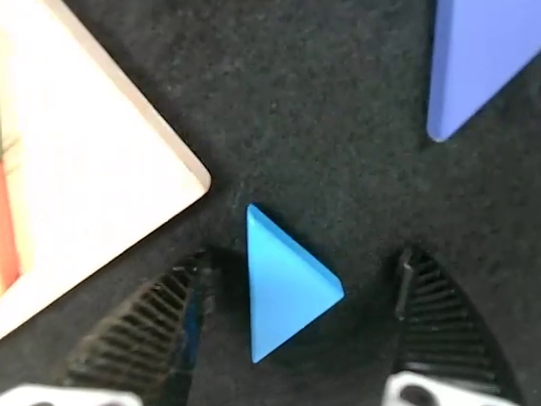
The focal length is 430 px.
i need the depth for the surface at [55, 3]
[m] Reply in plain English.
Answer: From where the picture was taken, the surface at [55, 3] is about 0.085 m away.
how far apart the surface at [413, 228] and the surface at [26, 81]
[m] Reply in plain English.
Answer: The distance from the surface at [413, 228] to the surface at [26, 81] is 0.101 m.
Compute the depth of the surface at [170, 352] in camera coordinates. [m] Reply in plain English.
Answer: The estimated depth of the surface at [170, 352] from the camera is 0.090 m.
